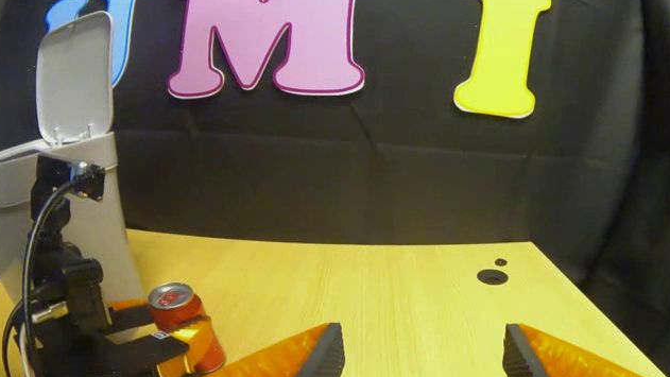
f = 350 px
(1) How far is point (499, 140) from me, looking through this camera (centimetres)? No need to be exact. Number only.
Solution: 54
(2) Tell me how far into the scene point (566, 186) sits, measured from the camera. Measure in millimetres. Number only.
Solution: 573
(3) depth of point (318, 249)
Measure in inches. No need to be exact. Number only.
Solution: 26
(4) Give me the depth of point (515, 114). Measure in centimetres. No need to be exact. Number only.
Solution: 52
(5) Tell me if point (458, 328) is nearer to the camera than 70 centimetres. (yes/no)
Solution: Yes
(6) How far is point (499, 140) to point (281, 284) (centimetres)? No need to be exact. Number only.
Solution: 47
